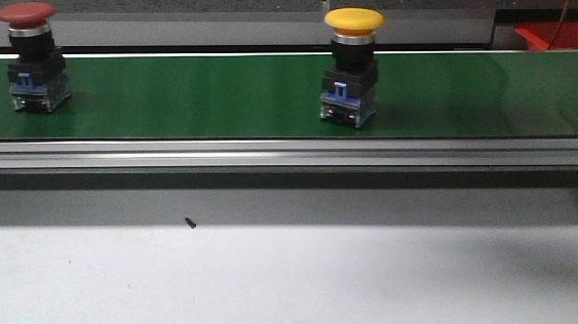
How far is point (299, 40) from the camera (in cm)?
68.9
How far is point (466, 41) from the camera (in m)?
0.680
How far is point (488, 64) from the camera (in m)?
0.444
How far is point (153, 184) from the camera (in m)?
0.408
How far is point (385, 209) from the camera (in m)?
0.373
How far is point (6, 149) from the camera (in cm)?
35.0
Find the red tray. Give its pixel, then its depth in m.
(535, 32), 0.662 m
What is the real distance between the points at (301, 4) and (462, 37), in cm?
22.6
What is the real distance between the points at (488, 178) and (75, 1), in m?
0.525
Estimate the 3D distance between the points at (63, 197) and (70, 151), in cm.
6.4
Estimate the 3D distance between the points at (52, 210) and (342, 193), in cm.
22.0
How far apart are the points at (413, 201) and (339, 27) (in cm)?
15.1
